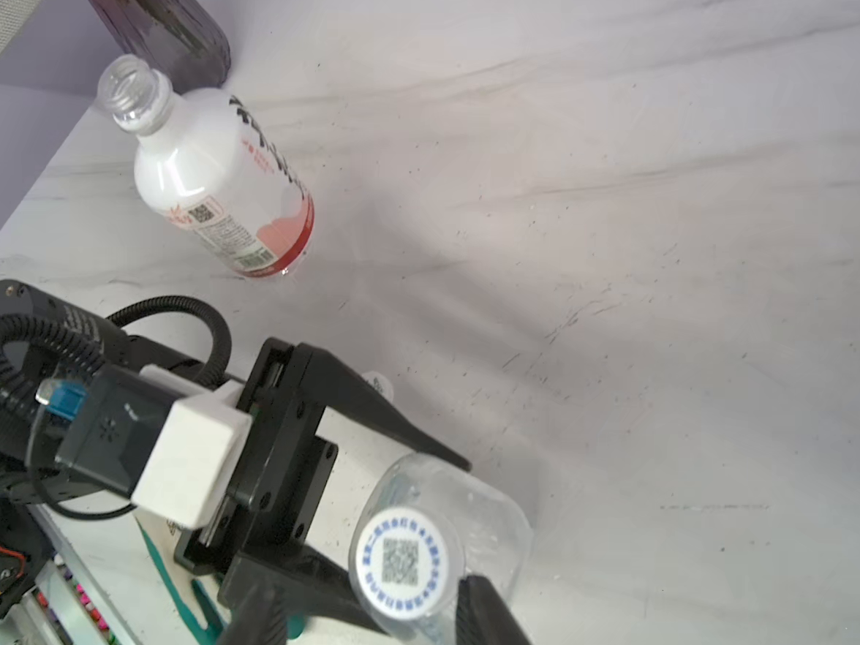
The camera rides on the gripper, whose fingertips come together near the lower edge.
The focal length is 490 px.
Q1. Up-down offset from the TCP line to the white-wrapped bottle at pixel column 215, row 180, per the wrist camera in mm? Just the number. Positive means down.
A1. -37

Q2. The gripper needs to line up with the white-wrapped bottle at pixel column 215, row 180; what side-to-side move does that take in mm? Just the number. Use signs: + is left.
A2. 79

Q3. How far is the white bottle cap at pixel column 405, row 577 from where the fingertips are in mm? Just the number.
A3. 58

Q4. how far forward must the claw go to be level with the white-wrapped bottle at pixel column 215, row 180
Measure in mm. Just the number.
A4. 193

